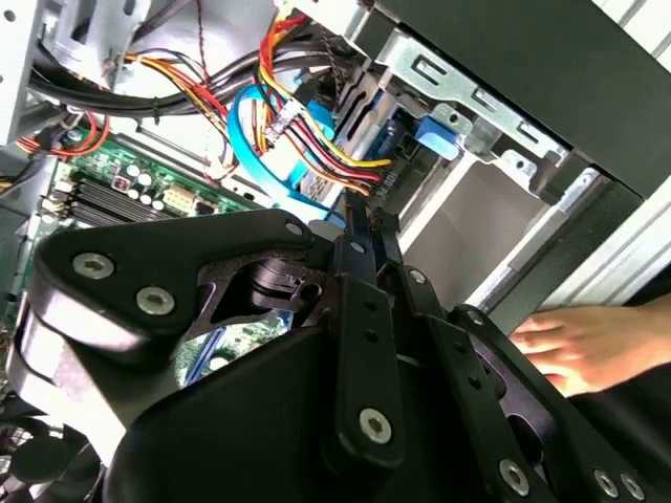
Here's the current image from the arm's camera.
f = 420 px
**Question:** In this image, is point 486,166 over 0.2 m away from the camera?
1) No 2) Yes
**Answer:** 2

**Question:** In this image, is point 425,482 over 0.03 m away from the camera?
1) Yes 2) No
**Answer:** 1

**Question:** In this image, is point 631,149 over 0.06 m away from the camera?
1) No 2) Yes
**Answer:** 2

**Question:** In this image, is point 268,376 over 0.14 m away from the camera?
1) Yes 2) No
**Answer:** 2

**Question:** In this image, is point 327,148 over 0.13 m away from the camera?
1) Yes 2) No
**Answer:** 1

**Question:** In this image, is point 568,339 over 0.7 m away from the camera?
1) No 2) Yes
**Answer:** 1

